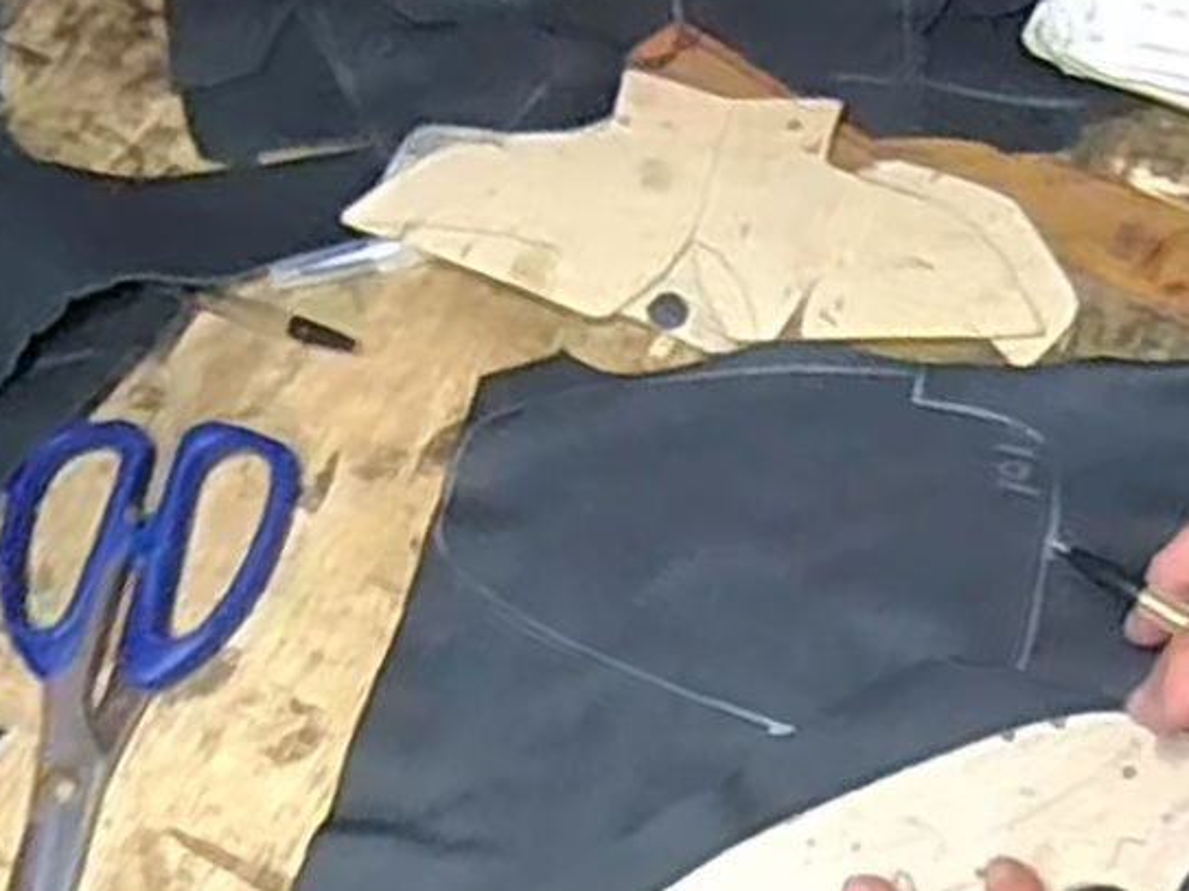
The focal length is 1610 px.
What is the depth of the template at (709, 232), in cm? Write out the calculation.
Endpoints: (364, 194), (1076, 311)
Physical size ≈ 22.3 cm
Size in pixels = sqrt((1076 - 364)^2 + (311 - 194)^2) = 722 px
Distance = focal length * physical size / size in pixels = 1610 * 22.3 / 722 = 49.7 cm
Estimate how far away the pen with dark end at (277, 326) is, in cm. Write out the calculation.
Endpoints: (200, 294), (358, 352)
Physical size ≈ 5.2 cm
Size in pixels = sqrt((358 - 200)^2 + (352 - 294)^2) = 168 px
Distance = focal length * physical size / size in pixels = 1610 * 5.2 / 168 = 49.8 cm
